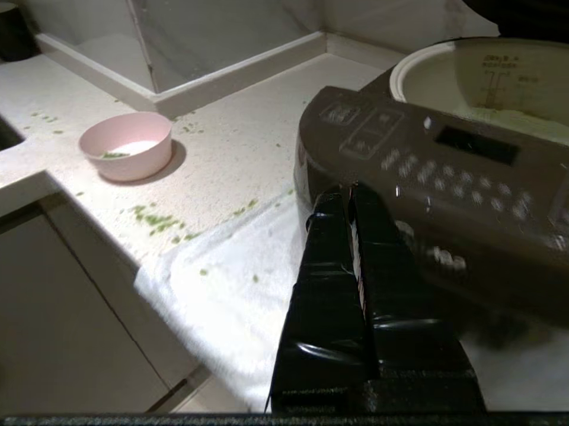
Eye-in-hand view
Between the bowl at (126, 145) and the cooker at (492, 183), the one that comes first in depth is the cooker.
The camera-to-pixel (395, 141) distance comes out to twenty-one centimetres.
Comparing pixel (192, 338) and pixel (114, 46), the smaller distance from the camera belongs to pixel (192, 338).
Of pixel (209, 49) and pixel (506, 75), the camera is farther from pixel (209, 49).
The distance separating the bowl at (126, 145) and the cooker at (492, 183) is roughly fifty-four centimetres.
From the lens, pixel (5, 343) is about sixty-six centimetres away.
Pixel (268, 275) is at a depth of thirty-eight centimetres.
